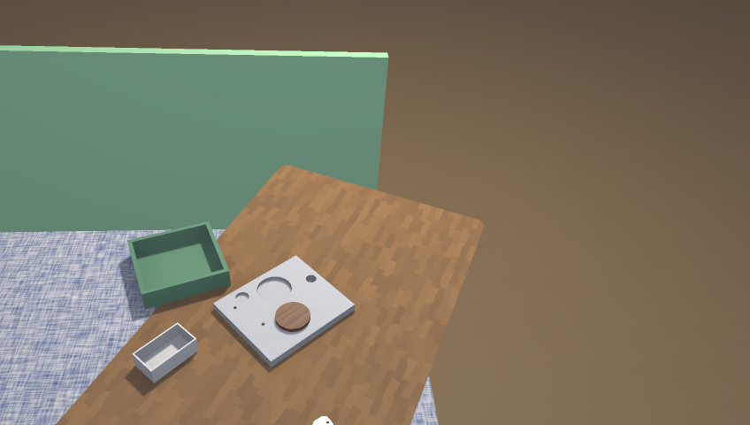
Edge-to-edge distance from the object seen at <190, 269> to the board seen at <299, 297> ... 0.8 inches
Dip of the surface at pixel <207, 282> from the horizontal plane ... 90 degrees
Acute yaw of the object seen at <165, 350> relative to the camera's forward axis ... 36 degrees
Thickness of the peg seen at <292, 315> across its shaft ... 1.8 inches
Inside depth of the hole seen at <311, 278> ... 0.4 inches
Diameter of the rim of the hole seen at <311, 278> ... 0.6 inches
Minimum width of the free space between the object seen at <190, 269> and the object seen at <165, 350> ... 2.3 inches
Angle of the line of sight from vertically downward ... 50 degrees
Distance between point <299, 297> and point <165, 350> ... 7.3 inches
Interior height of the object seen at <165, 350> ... 0.8 inches
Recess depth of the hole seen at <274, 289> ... 0.2 inches
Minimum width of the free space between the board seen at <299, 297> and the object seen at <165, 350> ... 2.1 inches
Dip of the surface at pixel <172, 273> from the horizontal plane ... 0 degrees
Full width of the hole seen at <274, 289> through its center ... 1.9 inches
